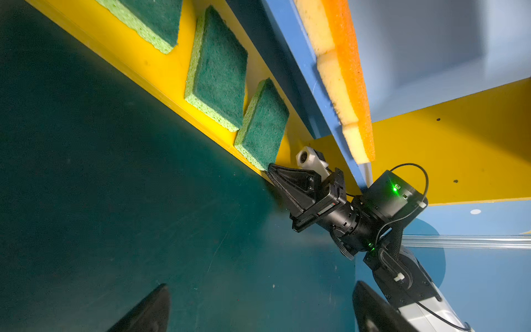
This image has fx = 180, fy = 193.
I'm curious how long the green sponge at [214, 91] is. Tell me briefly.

Estimated 11.4 centimetres.

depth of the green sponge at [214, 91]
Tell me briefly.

About 19.9 centimetres from the camera.

